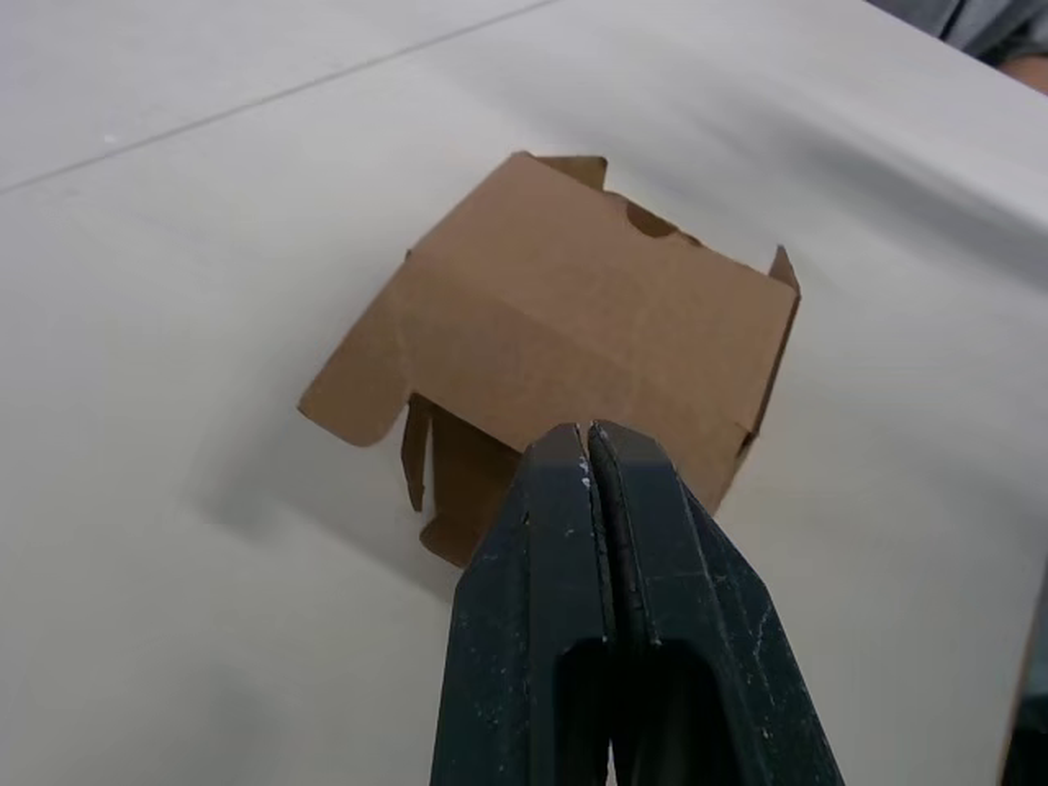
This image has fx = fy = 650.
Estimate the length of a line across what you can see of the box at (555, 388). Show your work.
Actual span ≈ 12.3 cm
Edge pixels: (434, 551), (676, 227)
Span in the image = √((676 − 434)² + (551 − 227)²) = 404 px
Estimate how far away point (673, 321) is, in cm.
17.7
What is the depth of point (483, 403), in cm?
14.5
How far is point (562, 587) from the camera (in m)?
0.061
